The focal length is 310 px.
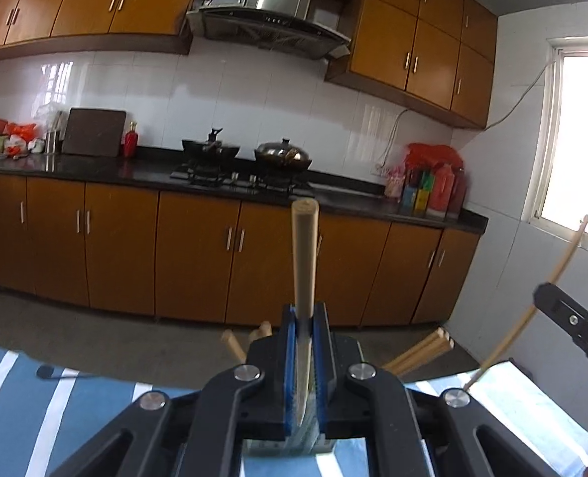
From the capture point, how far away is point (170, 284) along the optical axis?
140.5 cm

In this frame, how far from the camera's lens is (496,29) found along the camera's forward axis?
1505 mm

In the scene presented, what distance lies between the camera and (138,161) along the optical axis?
155.0 centimetres

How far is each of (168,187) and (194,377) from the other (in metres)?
0.841

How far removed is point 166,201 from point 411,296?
1.481 m

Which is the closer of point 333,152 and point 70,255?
point 70,255

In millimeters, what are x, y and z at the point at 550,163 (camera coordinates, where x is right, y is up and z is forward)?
(1566, 464, 1338)

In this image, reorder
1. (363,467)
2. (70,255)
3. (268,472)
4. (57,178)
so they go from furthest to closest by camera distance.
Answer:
(70,255) → (57,178) → (363,467) → (268,472)

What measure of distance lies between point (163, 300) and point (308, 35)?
1522 millimetres

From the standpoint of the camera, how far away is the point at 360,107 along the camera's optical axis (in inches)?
74.34

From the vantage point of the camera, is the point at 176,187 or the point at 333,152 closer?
the point at 176,187

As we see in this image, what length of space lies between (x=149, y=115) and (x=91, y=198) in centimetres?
71.6

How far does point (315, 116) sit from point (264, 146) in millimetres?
510

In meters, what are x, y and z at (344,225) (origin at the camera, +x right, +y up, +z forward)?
(0.253, 0.067, 1.511)

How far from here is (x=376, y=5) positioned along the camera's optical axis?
133.0 cm

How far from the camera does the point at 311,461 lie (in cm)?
34.3

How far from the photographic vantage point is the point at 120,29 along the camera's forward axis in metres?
1.093

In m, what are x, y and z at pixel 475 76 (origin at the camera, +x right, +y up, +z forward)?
(1.229, 1.109, 1.602)

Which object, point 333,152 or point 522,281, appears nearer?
point 522,281

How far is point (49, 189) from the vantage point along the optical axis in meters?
1.097

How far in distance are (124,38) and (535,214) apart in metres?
2.569

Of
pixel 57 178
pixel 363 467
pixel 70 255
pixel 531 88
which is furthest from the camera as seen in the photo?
pixel 531 88

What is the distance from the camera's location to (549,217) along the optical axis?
137.0 centimetres
